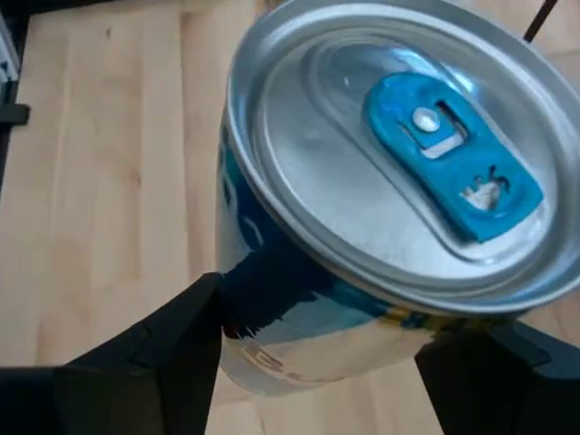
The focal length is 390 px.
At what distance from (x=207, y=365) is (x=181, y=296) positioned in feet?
0.052

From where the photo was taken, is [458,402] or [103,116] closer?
[458,402]

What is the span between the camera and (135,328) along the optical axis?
2.77 inches

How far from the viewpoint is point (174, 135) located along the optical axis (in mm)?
412

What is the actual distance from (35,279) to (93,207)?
0.085 meters

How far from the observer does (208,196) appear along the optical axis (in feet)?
1.252

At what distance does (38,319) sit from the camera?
34.2 cm

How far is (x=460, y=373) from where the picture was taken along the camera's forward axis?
77 millimetres

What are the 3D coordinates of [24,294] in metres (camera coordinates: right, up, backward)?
(-0.245, -0.071, -0.352)

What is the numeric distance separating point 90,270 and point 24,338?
3.10 inches

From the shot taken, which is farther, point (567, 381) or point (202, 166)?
point (202, 166)

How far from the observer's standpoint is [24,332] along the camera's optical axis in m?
0.338

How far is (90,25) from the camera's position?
48.7 cm

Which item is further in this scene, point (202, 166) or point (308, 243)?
point (202, 166)

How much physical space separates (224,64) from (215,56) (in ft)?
0.057

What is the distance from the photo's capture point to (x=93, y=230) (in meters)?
0.374

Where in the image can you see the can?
(406, 206)

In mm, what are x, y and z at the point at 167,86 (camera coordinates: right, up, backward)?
(-140, 149, -440)
